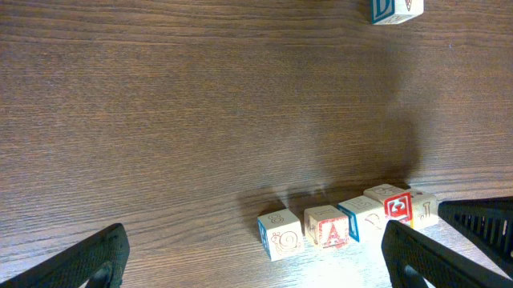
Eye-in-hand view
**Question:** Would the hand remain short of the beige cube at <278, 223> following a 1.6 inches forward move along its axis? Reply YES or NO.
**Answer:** YES

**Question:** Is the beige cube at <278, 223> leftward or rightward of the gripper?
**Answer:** Going by the photo, right.

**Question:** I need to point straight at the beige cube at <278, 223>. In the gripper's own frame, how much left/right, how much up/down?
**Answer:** Shift 0.7 inches to the right and 3.4 inches down.

